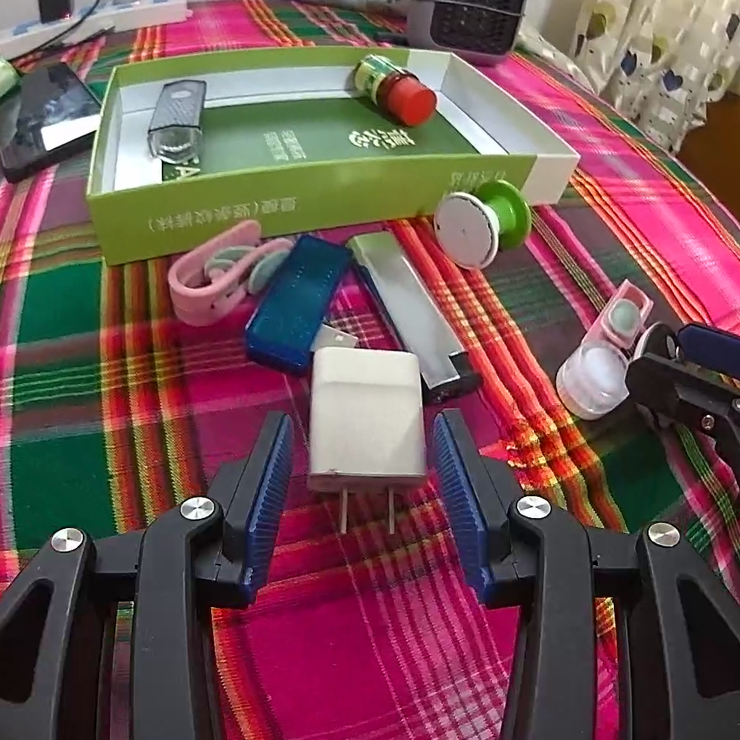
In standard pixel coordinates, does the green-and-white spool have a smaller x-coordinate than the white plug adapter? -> no
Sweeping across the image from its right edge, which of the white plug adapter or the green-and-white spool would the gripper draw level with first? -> the green-and-white spool
